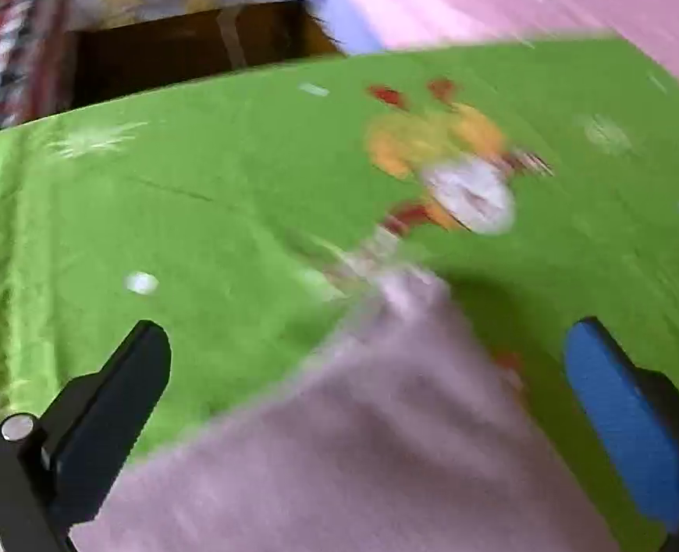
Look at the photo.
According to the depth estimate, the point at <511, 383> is 218 mm from the camera.
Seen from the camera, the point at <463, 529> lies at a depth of 142 mm.
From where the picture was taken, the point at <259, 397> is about 209 mm away.
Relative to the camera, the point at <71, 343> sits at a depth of 214 mm.
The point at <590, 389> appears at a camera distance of 95 mm.
